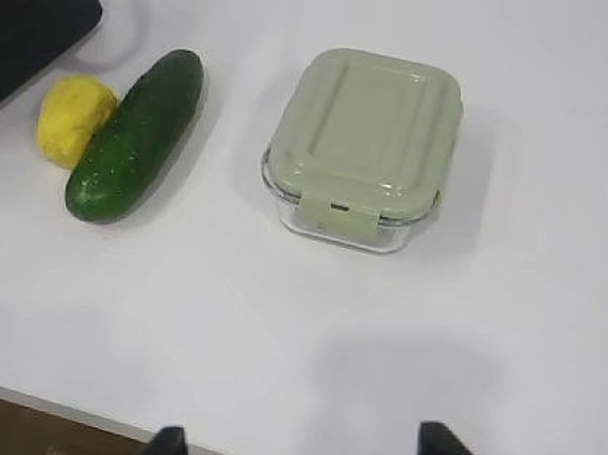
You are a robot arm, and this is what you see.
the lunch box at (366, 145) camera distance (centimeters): 43
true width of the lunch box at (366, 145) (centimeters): 11
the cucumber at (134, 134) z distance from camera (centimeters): 45
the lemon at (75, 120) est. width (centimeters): 4
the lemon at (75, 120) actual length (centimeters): 6
